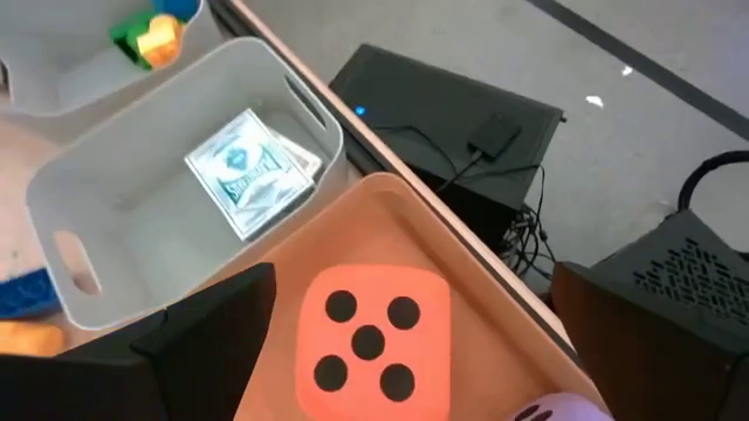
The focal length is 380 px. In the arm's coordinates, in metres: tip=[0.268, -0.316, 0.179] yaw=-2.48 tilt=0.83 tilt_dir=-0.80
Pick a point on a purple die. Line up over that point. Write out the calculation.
Purple die: at (557, 402)
Spot straight below the gripper: (417, 327)
Gap right in the picture ≈ 0.070 m
Gap up in the picture ≈ -0.033 m
Picture right, in the arm's axes = (cos(yaw), sin(yaw)) = (cos(-2.48), sin(-2.48)) = (-0.789, -0.614)
Picture up, in the arm's axes = (-sin(yaw), cos(yaw)) = (0.614, -0.789)
Move = gap right × picture right + gap up × picture up = 0.070 × (-0.789, -0.614) + (-0.033) × (0.614, -0.789) = (-0.075, -0.017) m
Target = tip + move = (0.268, -0.316) + (-0.075, -0.017) = (0.193, -0.333) m
Distance to move = √((-0.075)² + (-0.017)²) = 0.077 m
Lined up already (within 0.02 m)? 0.077 ≥ 0.02, so no
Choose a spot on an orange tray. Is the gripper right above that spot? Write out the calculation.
Orange tray: at (378, 227)
Spot straight below the gripper: (417, 327)
Gap right in the picture ≈ -0.027 m
Gap up in the picture ≈ 0.087 m
Picture right, in the arm's axes = (cos(yaw), sin(yaw)) = (cos(-2.48), sin(-2.48)) = (-0.789, -0.614)
Picture up, in the arm's axes = (-sin(yaw), cos(yaw)) = (0.614, -0.789)
Move = gap right × picture right + gap up × picture up = -0.027 × (-0.789, -0.614) + 0.087 × (0.614, -0.789) = (0.075, -0.052) m
Target = tip + move = (0.268, -0.316) + (0.075, -0.052) = (0.343, -0.368) m
Distance to move = √(0.075² + (-0.052)²) = 0.091 m
Lined up (within 0.02 m)? 0.091 ≥ 0.02, so no
